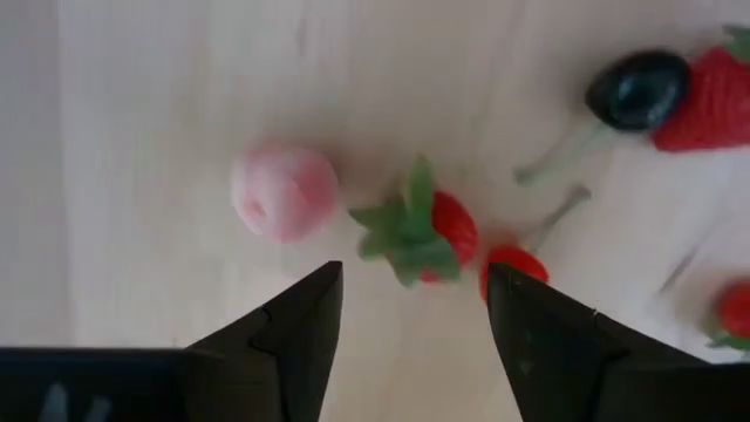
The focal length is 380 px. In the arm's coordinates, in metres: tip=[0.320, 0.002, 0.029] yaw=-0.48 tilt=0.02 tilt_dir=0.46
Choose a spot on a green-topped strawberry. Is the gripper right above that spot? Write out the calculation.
Green-topped strawberry: pixel (420, 226)
Going straight down, the gripper lands at: (409, 258)
Offset right in the picture ≈ 0.004 m
Offset up in the picture ≈ 0.009 m
Picture right, in the arm's axes = (cos(yaw), sin(yaw)) = (cos(-0.48), sin(-0.48)) = (0.887, -0.462)
Picture up, in the arm's axes = (-sin(yaw), cos(yaw)) = (0.462, 0.887)
Move = offset right × picture right + offset up × picture up = 0.004 × (0.887, -0.462) + 0.009 × (0.462, 0.887) = (0.008, 0.006) m
New position = tip + move = (0.320, 0.002) + (0.008, 0.006) = (0.328, 0.008) m
Length of the move = √(0.008² + 0.006²) = 0.010 m
Lined up (within 0.02 m)? 0.010 < 0.02, so yes
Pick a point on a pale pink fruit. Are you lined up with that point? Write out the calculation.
Pale pink fruit: pixel (285, 185)
Going straight down, the gripper lands at: (409, 258)
Offset right in the picture ≈ -0.037 m
Offset up in the picture ≈ 0.026 m
Picture right, in the arm's axes = (cos(yaw), sin(yaw)) = (cos(-0.48), sin(-0.48)) = (0.887, -0.462)
Picture up, in the arm's axes = (-sin(yaw), cos(yaw)) = (0.462, 0.887)
Move = offset right × picture right + offset up × picture up = -0.037 × (0.887, -0.462) + 0.026 × (0.462, 0.887) = (-0.021, 0.040) m
New position = tip + move = (0.320, 0.002) + (-0.021, 0.040) = (0.299, 0.042) m
Length of the move = √((-0.021)² + 0.040²) = 0.045 m
Lined up (within 0.02 m)? 0.045 ≥ 0.02, so no
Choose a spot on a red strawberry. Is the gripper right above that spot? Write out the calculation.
Red strawberry: pixel (733, 306)
Going straight down, the gripper lands at: (409, 258)
Offset right in the picture ≈ 0.137 m
Offset up in the picture ≈ -0.034 m
Picture right, in the arm's axes = (cos(yaw), sin(yaw)) = (cos(-0.48), sin(-0.48)) = (0.887, -0.462)
Picture up, in the arm's axes = (-sin(yaw), cos(yaw)) = (0.462, 0.887)
Move = offset right × picture right + offset up × picture up = 0.137 × (0.887, -0.462) + (-0.034) × (0.462, 0.887) = (0.106, -0.093) m
New position = tip + move = (0.320, 0.002) + (0.106, -0.093) = (0.426, -0.091) m
Length of the move = √(0.106² + (-0.093)²) = 0.141 m
Lined up (within 0.02 m)? 0.141 ≥ 0.02, so no
